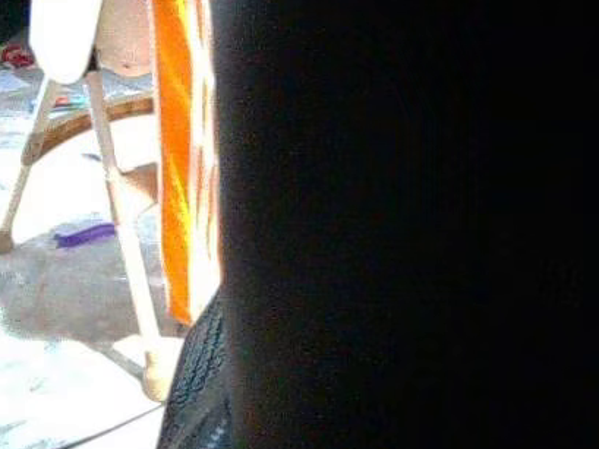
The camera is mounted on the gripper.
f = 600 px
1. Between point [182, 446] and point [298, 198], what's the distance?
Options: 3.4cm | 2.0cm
3.4cm
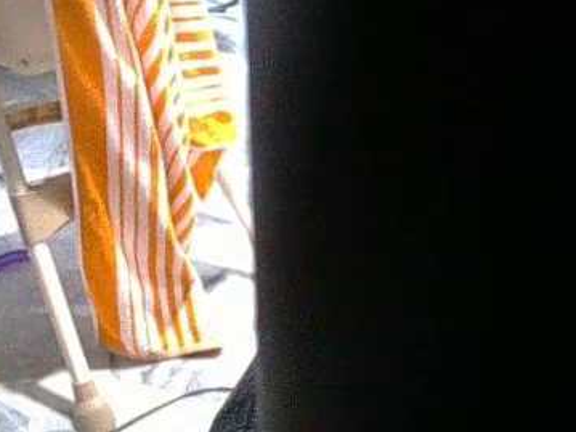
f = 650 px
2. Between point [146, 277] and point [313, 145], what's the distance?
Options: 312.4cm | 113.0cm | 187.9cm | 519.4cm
113.0cm
